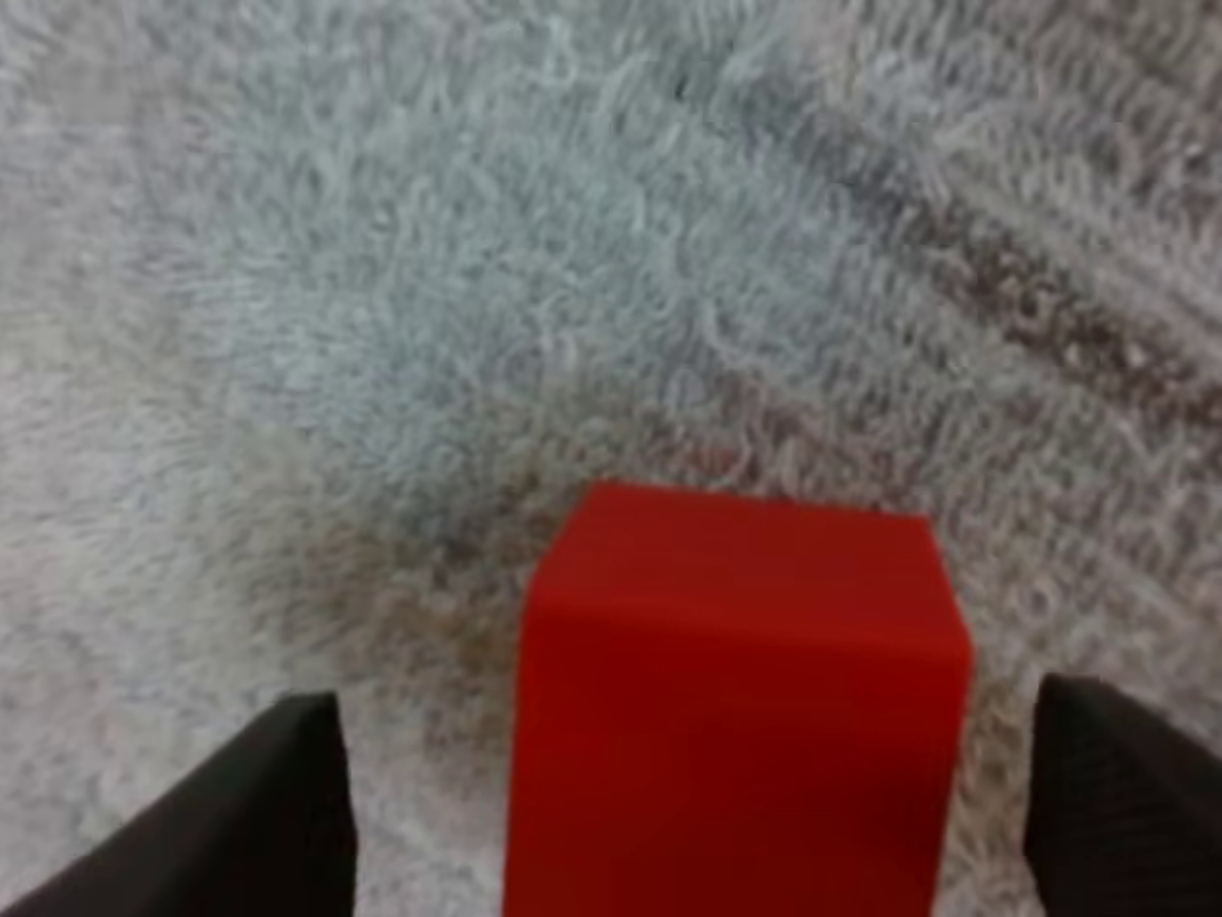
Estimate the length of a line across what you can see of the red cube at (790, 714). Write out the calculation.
True span ≈ 3.8 cm
Opposite edges: (517, 697), (959, 725)
Span in the image = √((959 − 517)² + (725 − 697)²) = 443 px
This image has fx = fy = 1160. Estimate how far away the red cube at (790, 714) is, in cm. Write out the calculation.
Depth = focal length × true span / span in the image = 1160 × 3.8 / 443 = 10.0 cm
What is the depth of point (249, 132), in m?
0.136
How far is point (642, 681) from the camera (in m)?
0.102
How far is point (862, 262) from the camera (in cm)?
12.9
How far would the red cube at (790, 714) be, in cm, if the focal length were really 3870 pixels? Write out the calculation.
Depth = focal length × true span / span in the image = 3870 × 3.8 / 443 = 33.2 cm
